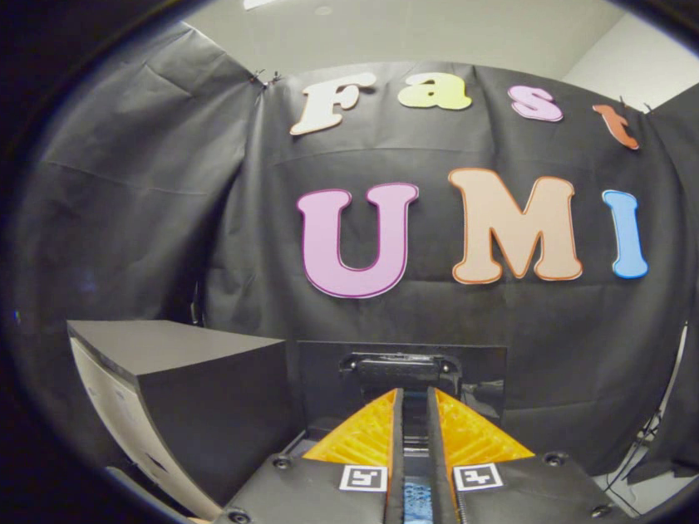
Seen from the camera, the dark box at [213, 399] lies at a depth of 26 centimetres.
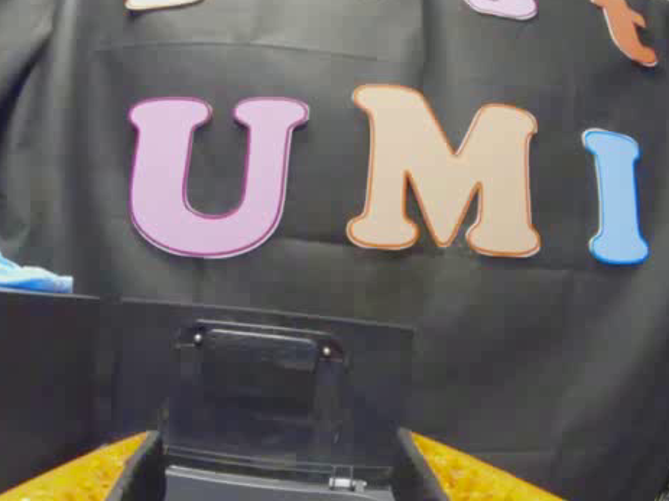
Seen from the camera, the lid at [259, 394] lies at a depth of 51 centimetres.
